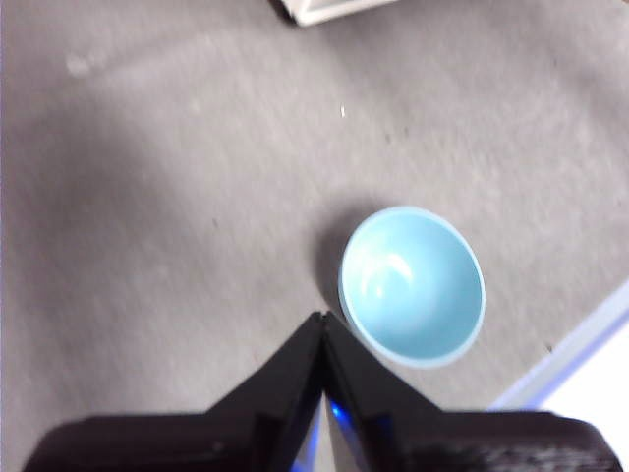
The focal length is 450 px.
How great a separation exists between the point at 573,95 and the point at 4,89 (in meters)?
0.589

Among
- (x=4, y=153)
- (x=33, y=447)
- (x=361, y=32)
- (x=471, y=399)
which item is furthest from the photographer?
(x=361, y=32)

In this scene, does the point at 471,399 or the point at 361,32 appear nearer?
the point at 471,399

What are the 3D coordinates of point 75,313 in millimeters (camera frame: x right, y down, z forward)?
(-176, 55, 320)

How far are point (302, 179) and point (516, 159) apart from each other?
0.805ft

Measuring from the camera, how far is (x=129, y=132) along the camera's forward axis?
37.0cm

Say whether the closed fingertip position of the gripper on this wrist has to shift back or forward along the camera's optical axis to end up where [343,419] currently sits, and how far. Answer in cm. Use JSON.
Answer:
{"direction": "back", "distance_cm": 3.2}

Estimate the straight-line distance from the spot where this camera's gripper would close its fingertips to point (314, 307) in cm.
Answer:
25.1

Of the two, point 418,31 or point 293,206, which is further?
point 418,31

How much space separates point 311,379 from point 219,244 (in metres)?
0.279

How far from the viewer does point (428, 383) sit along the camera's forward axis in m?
0.382

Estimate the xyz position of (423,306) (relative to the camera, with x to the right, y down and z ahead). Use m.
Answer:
(0.087, 0.060, 0.384)

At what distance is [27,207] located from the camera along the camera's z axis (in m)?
0.331

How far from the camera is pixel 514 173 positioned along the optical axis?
18.88 inches

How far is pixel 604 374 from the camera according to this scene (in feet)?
1.448

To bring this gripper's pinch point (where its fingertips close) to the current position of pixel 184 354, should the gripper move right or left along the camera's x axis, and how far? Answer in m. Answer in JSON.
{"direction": "left", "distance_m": 0.103}

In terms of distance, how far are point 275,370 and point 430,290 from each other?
0.310 m

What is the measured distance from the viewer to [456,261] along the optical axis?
0.372 metres

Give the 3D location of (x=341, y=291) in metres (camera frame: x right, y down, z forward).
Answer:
(0.015, 0.041, 0.336)

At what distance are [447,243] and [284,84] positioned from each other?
214mm

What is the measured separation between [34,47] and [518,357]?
497 mm

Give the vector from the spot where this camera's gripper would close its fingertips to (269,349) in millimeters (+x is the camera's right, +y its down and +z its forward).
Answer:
(-42, 59, 228)

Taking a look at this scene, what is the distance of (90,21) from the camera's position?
1.270 ft

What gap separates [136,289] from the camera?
0.336 m

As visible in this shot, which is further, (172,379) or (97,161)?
(97,161)

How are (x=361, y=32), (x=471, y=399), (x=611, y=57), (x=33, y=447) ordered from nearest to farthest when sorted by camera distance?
(x=33, y=447) < (x=471, y=399) < (x=361, y=32) < (x=611, y=57)

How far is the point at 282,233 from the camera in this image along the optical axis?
1.256ft
